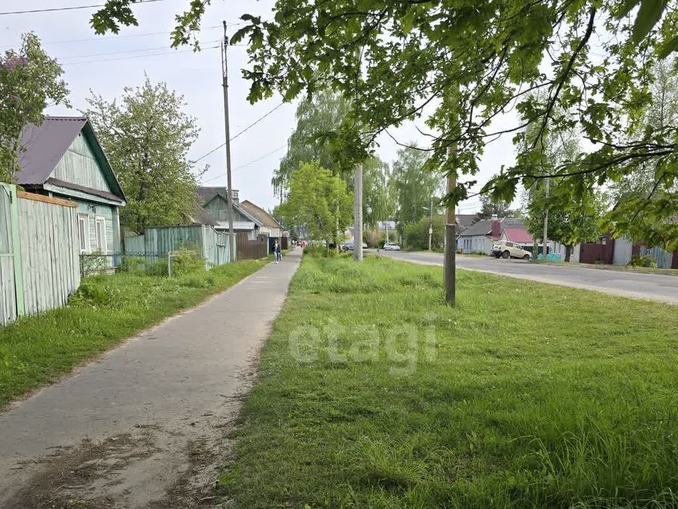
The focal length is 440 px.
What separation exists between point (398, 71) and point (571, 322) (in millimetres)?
5982

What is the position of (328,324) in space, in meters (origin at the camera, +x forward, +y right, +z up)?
(8.02, -0.17, -1.27)

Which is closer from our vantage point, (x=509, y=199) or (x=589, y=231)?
(x=509, y=199)

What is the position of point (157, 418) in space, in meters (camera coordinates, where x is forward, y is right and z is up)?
(4.10, -1.63, -1.48)

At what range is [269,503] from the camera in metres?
2.58

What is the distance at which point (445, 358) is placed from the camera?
576cm

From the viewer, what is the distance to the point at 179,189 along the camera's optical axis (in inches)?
916

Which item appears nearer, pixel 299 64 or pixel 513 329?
pixel 299 64

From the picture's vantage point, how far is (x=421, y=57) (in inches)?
178

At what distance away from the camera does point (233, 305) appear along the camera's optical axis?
1090 cm

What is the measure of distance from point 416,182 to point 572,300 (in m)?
47.6

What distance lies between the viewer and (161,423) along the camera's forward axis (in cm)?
399

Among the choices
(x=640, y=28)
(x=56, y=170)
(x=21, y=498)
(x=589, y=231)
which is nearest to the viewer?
(x=640, y=28)

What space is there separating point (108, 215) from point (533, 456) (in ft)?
61.9

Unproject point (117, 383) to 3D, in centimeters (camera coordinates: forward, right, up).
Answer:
(508, -246, -144)

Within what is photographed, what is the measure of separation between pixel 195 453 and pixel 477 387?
2.68 metres

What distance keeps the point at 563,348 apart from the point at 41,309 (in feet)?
28.0

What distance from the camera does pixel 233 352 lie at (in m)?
6.46

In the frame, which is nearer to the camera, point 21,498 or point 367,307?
point 21,498

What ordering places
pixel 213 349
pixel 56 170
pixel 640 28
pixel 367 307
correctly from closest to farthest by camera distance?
pixel 640 28, pixel 213 349, pixel 367 307, pixel 56 170

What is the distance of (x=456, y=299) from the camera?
33.6ft

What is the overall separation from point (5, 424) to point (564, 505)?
4.39 meters

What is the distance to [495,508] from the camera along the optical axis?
7.49 feet
